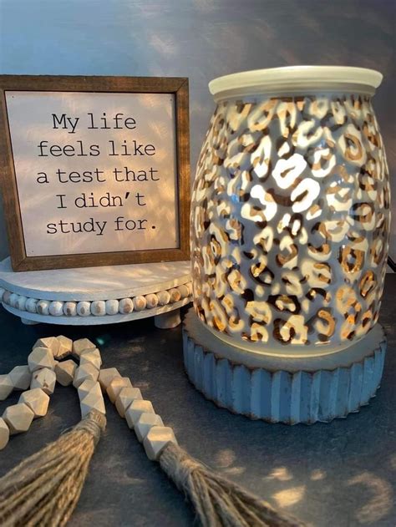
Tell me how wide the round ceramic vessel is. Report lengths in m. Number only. 0.113
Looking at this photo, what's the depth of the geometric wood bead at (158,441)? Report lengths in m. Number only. 0.395
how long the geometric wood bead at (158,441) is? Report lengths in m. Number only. 0.021
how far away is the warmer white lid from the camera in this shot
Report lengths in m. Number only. 0.389
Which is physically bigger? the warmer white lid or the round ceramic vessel round ceramic vessel
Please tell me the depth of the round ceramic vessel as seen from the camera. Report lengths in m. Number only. 0.395
